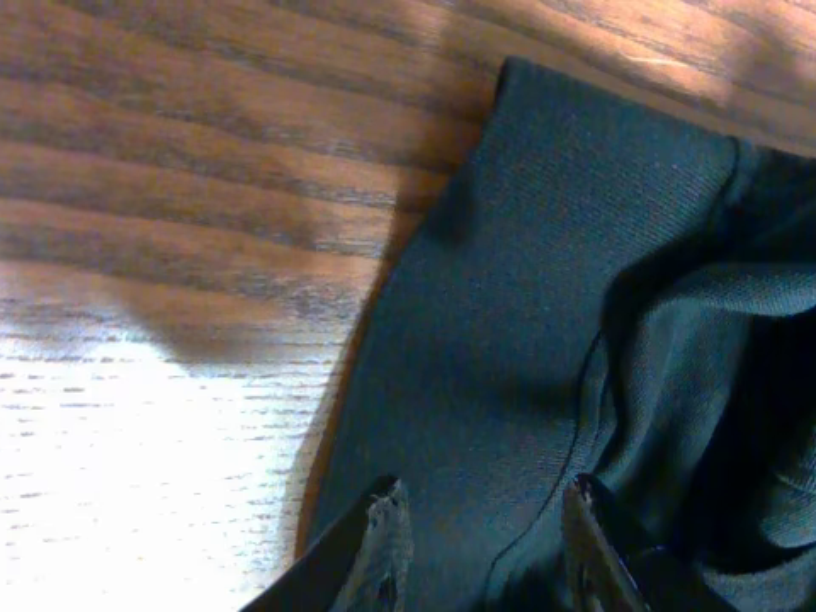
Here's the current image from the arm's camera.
Q1. Relative to my fingertips, how far to the side is the dark cloth at (x=696, y=315)?
A1. 0.054 meters right

Q2. How far is the dark cloth at (x=696, y=315) in front of your fingers, counting only the direction they point?
A2. 0.054 meters

